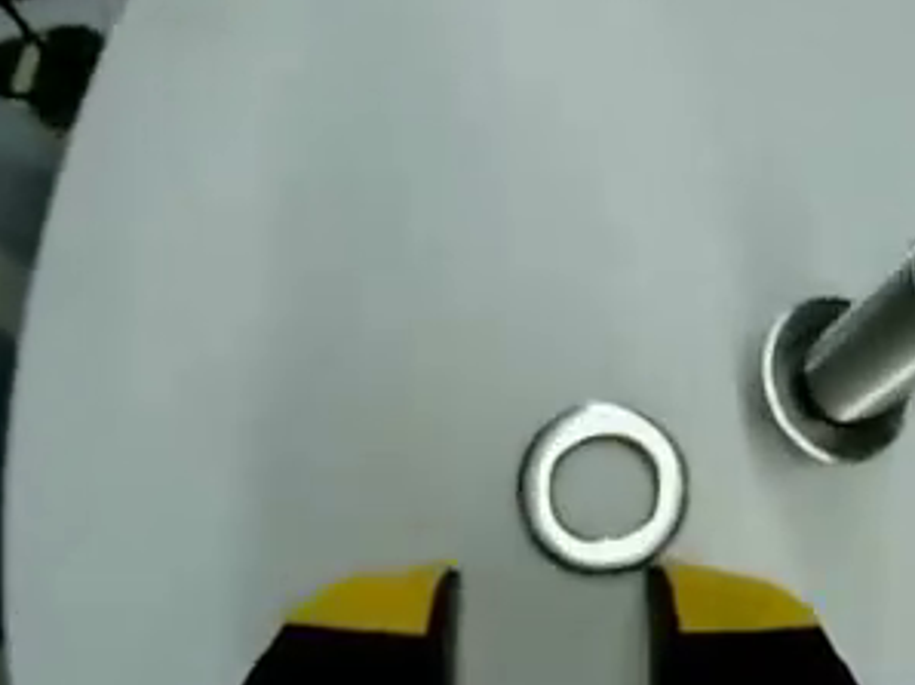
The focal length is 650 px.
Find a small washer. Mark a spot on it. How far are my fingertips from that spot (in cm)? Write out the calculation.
Where the fingertips would meet: pixel (547, 583), depth ≈ 12.5 cm
Small washer: pixel (600, 422), depth ≈ 13.7 cm
Ahead = object depth - fingertip depth = 13.7 - 12.5 = 1.2 cm
Right of the fingertips ≈ 1.1 cm
Down from the fingertips ≈ -3.2 cm
Distance = √(ahead² + right² + down²) = √(1.2² + 1.1² + (-3.2)²) = 3.6 cm
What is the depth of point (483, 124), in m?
0.174
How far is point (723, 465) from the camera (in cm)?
13.3
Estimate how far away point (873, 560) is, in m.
0.121
